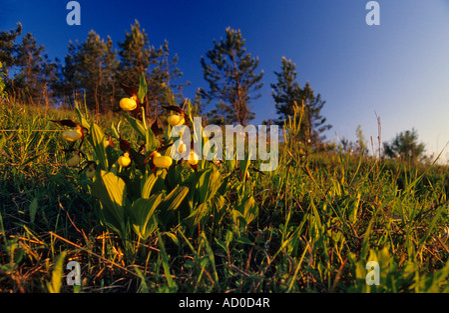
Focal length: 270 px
Please determine whether point (x=368, y=262) is closer to the camera than point (x=120, y=224). Yes or no?
Yes.
Depth estimate for the broad green leaf seen at (x=111, y=198), please. Use a full sentence.
The distance from the camera to the broad green leaf seen at (x=111, y=198) is 513 mm.
Find the distance between the clump of orchids and the camera. Use a full sentence.
In this image, the depth of the clump of orchids is roughly 522 mm.
